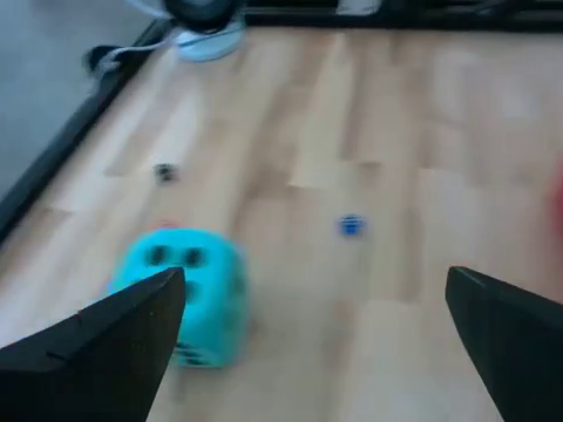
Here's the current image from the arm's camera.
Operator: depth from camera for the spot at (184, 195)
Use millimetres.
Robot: around 405mm
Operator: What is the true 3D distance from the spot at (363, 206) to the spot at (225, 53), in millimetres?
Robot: around 341mm
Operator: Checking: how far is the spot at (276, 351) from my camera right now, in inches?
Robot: around 11.6in
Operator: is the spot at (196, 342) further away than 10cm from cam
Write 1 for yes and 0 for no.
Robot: 1
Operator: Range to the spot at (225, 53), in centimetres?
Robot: around 56.5cm
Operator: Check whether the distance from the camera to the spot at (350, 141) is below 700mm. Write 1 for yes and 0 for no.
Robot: 1
